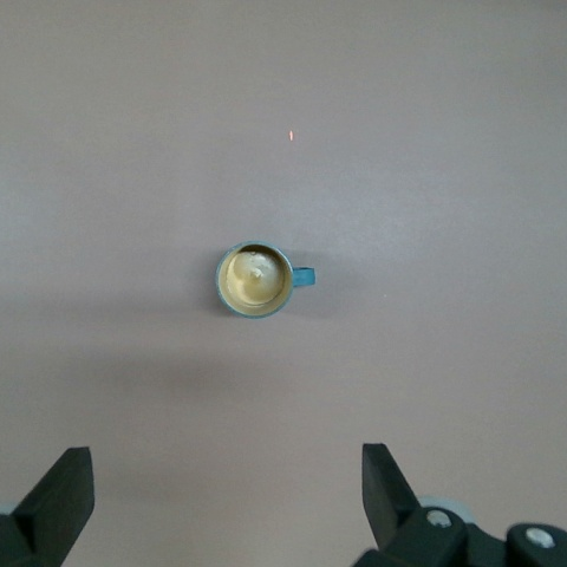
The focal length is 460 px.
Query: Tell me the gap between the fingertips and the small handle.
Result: 15.7 inches
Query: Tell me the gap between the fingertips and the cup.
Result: 15.9 inches
